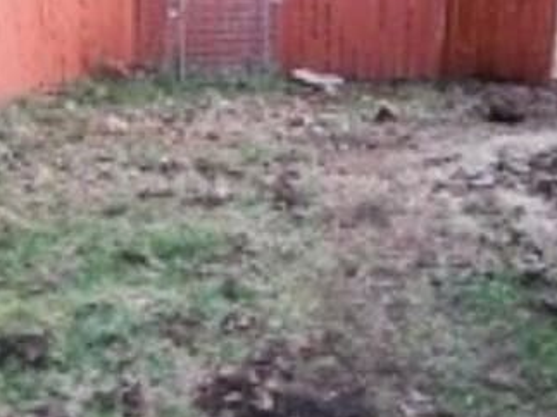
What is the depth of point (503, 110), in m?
7.699
